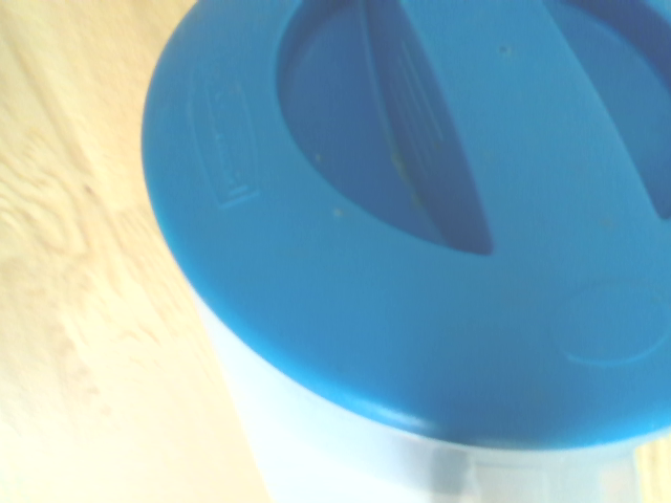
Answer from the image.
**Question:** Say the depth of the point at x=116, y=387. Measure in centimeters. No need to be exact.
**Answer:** 33 cm

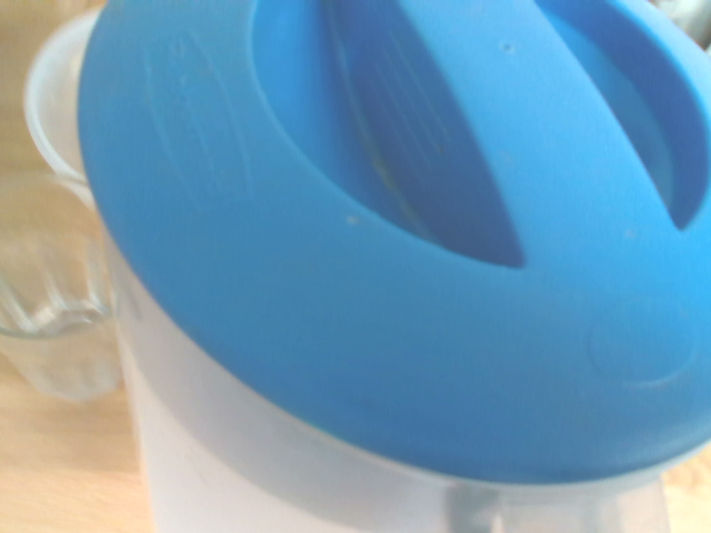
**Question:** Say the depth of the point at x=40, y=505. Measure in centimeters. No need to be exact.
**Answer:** 36 cm

